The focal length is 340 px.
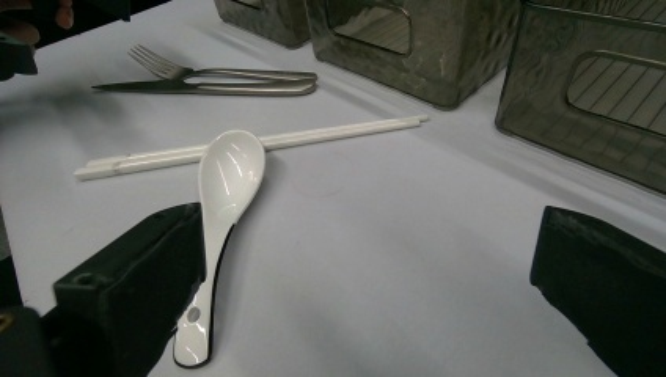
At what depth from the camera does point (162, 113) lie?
0.293 meters

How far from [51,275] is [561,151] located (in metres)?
0.298

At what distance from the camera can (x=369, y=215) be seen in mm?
186

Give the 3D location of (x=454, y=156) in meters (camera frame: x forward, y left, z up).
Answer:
(0.206, -0.074, 0.019)

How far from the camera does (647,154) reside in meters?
0.161

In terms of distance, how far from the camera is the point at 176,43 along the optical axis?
1.298ft

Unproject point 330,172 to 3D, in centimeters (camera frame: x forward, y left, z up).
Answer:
(21.3, 0.1, 1.0)

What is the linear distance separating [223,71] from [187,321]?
0.781ft

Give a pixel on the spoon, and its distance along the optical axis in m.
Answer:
(220, 204), 0.197 m

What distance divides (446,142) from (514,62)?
57mm

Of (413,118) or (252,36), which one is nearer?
(413,118)

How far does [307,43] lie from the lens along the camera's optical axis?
0.341 metres

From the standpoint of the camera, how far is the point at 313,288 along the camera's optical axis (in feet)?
0.533

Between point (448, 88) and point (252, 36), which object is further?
point (252, 36)

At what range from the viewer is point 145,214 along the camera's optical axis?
0.703 feet

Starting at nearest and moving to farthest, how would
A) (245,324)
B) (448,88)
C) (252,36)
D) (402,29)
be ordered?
(245,324) → (448,88) → (402,29) → (252,36)

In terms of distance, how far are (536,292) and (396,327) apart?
0.201 ft

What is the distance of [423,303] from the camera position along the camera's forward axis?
149 millimetres
